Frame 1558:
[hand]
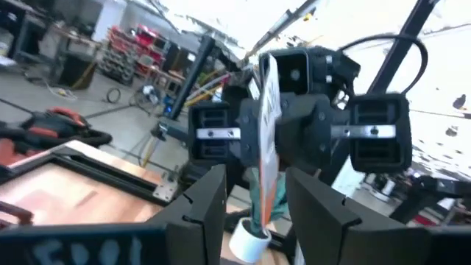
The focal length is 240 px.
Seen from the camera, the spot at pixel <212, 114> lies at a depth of 9 inches.
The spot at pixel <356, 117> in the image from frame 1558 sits 8 inches from the camera.
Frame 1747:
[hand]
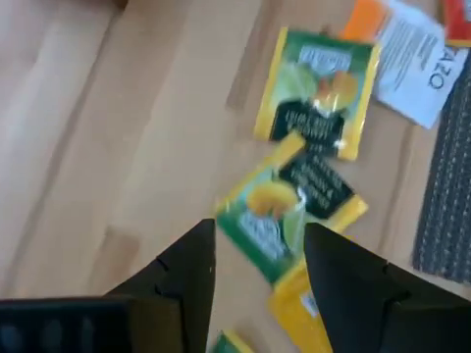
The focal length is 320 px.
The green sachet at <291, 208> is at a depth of 8 inches.
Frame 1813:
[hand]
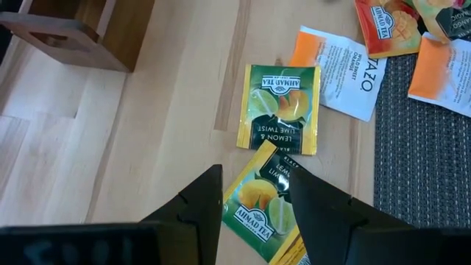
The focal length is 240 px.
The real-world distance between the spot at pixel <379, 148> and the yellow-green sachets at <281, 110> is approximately 3 inches.
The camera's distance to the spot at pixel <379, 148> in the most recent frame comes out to 8 inches.
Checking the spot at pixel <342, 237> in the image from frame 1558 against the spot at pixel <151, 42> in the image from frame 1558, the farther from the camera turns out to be the spot at pixel <151, 42> in the image from frame 1558.
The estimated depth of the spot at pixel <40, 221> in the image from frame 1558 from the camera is 18 inches.
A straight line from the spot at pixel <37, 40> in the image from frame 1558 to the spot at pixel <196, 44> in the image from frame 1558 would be 101 inches long.
